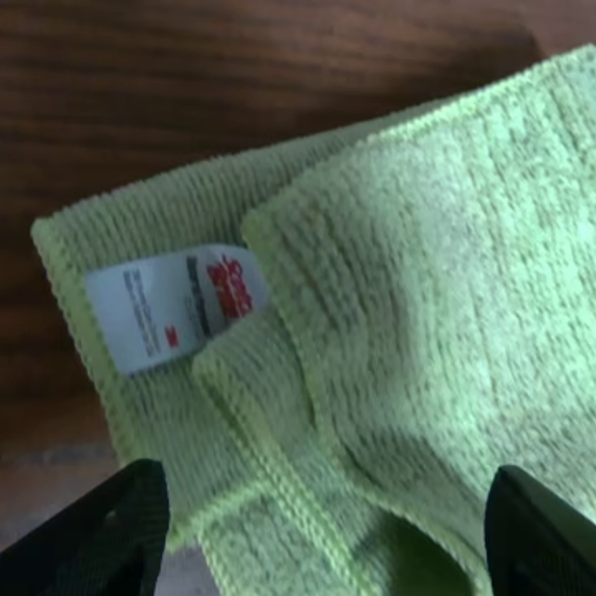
Which way, left or right, should the robot turn its wrist to bring the cloth @ (472, 340) to the middle of the picture? Answer: Right.
To slide the cloth @ (472, 340) toward the centre of the photo, which side of it should you push on, right or left? Answer: Right.
